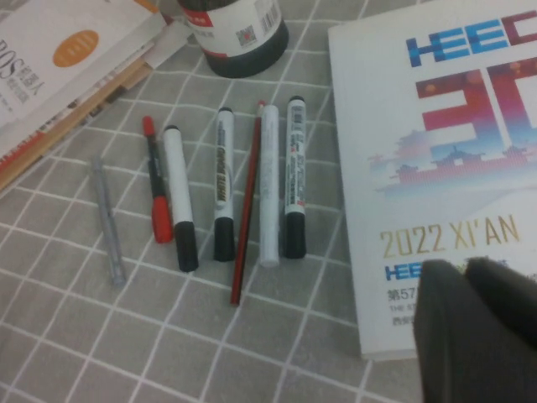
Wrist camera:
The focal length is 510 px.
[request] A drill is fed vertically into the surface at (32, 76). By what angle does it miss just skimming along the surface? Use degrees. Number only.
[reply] 86
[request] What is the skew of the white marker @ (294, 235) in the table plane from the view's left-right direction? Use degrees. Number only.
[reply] 88
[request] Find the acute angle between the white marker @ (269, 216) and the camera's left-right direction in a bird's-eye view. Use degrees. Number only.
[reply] 90
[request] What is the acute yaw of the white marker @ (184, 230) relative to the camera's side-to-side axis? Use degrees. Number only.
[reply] 79
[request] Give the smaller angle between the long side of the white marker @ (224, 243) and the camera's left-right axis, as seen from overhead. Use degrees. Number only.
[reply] 89
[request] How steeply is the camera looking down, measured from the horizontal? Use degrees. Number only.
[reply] 55
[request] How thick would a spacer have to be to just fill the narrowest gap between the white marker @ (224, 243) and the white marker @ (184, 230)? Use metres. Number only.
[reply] 0.012
